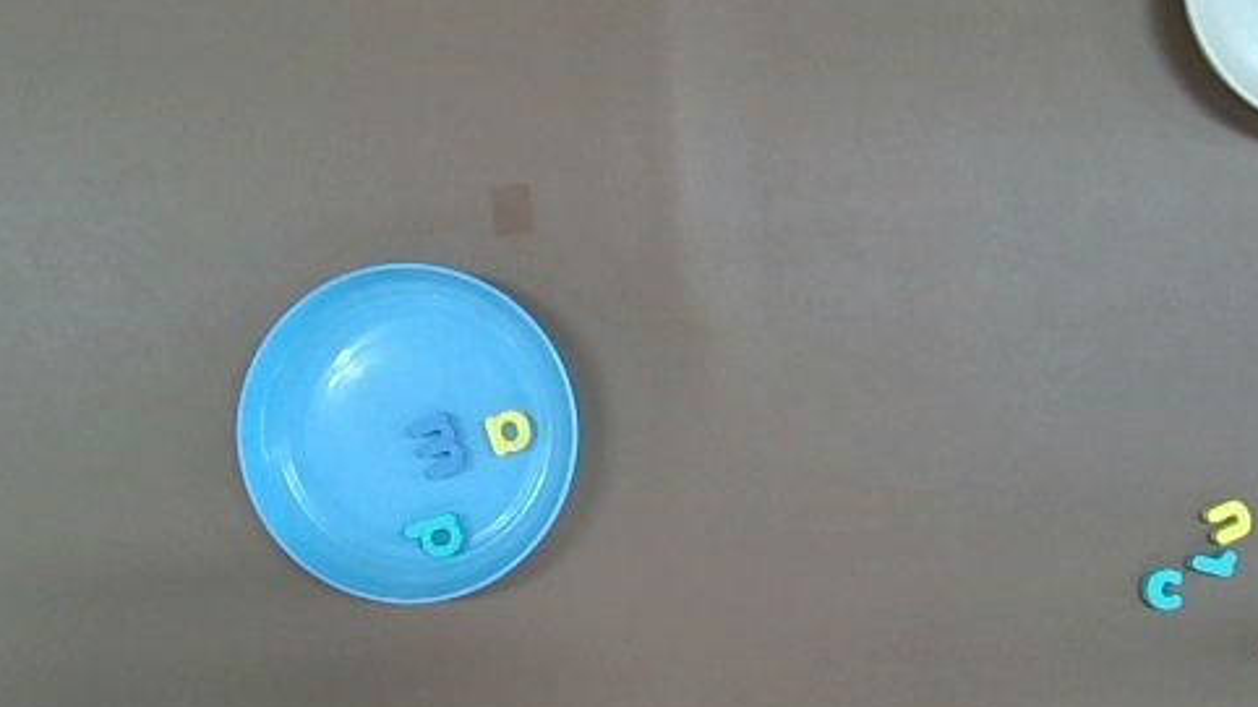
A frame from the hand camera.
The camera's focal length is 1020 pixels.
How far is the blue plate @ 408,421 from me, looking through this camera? 60.7 centimeters
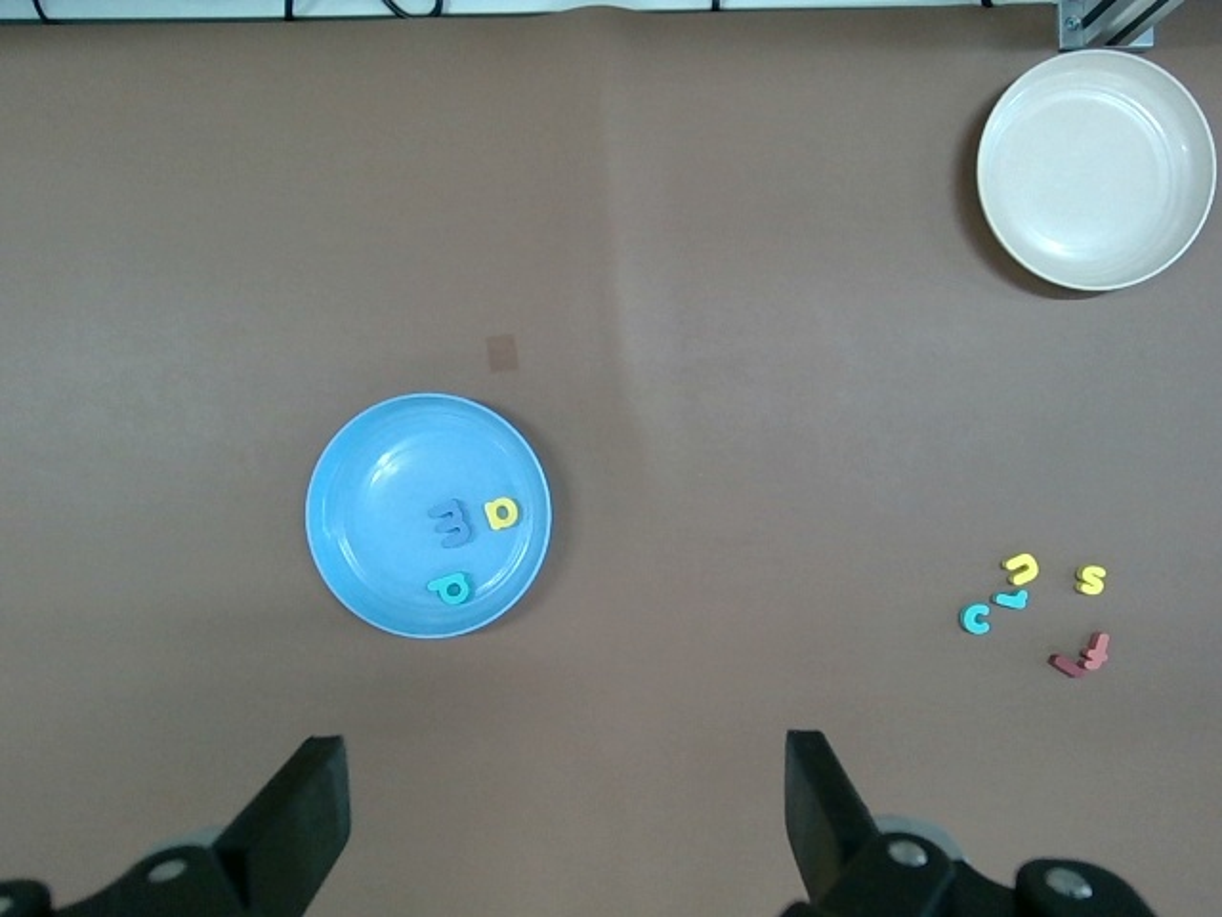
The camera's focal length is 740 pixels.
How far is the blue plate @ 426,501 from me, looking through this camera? 61.6 centimeters
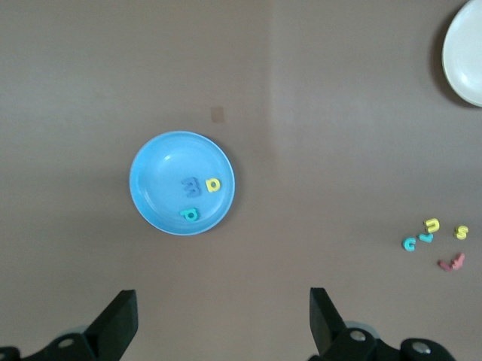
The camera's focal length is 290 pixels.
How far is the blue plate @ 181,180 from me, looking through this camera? 56.8 centimeters
